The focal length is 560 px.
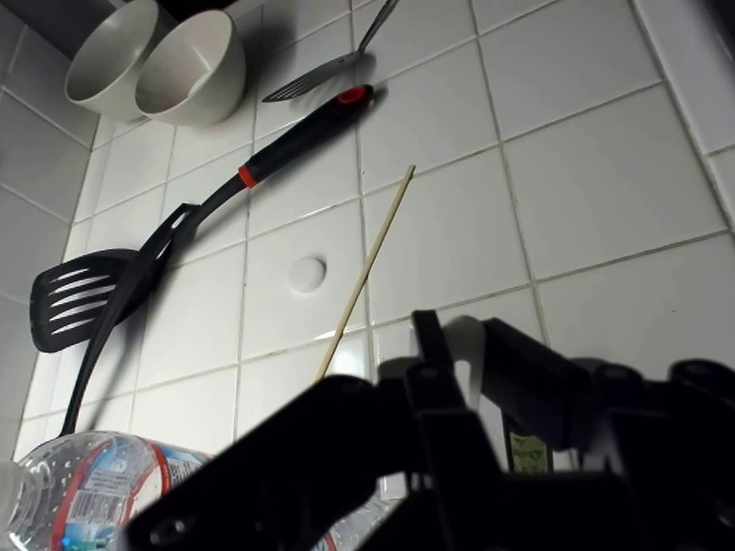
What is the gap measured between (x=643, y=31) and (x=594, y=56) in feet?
0.104

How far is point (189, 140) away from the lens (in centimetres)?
60.0

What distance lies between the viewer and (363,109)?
0.473m

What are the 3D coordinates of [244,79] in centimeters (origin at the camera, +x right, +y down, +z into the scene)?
(-12.3, -19.7, 56.2)

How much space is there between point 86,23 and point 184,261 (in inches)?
18.03

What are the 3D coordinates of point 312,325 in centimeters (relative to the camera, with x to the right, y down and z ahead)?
(-4.0, 3.6, 40.5)

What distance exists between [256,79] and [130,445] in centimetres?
44.6

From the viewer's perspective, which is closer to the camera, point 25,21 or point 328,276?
point 328,276

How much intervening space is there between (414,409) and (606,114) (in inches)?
12.61

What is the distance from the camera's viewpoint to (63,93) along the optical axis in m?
0.687

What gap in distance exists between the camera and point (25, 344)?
1.820ft

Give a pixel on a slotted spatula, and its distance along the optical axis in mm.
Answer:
[221, 196], 487 mm

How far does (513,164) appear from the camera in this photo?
0.379 meters

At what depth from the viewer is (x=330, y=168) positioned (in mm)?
467

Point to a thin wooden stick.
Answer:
[364, 273]

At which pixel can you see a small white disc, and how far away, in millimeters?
(308, 273), 425 millimeters

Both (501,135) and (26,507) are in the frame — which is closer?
(26,507)

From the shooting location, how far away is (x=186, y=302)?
0.484 metres

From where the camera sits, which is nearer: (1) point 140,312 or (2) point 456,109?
(2) point 456,109

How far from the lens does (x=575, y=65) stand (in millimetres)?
388
